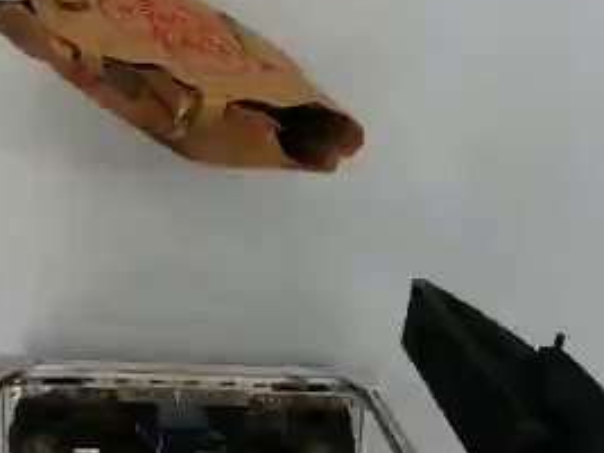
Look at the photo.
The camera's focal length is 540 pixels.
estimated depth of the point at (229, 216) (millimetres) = 789
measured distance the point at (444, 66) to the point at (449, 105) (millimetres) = 55
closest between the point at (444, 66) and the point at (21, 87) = point at (21, 87)
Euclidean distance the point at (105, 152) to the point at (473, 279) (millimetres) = 582
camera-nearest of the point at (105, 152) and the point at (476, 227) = point at (105, 152)
